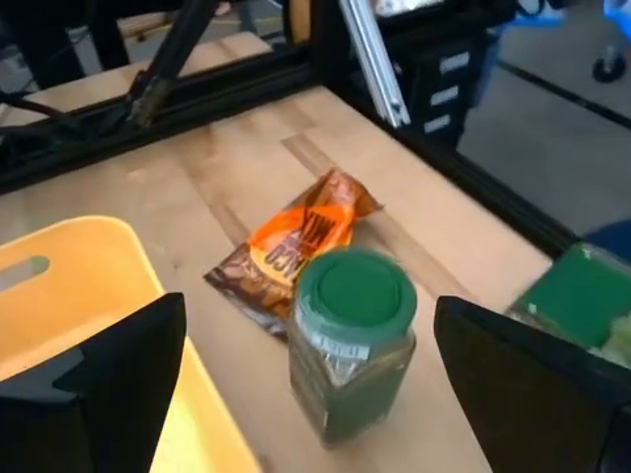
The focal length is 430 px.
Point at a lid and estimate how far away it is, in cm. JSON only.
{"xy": [355, 296], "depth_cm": 16.0}
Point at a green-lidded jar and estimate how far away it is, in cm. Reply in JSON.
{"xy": [352, 337], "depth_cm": 15.3}
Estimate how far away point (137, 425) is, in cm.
7.7
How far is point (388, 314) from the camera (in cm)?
15.4
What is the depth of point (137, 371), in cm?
7.5
